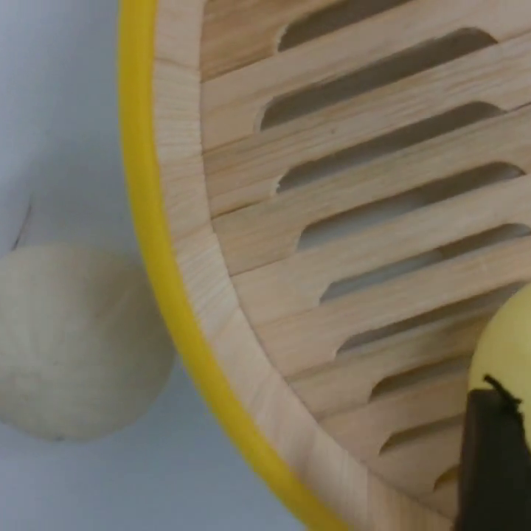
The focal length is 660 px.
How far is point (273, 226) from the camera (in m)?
0.144
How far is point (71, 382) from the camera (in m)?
0.184
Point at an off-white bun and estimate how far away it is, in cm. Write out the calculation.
Location: (64, 351)
Opposite edges: (24, 248), (97, 436)
Span in the image = sqrt((97 - 24)**2 + (436 - 248)**2) = 202 px
Real span ~ 5.5 cm
Distance = focal length * real span / span in the image = 660 * 5.5 / 202 = 18.0 cm
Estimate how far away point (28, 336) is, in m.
0.181
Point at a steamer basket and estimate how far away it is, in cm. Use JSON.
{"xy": [395, 152], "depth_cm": 14.2}
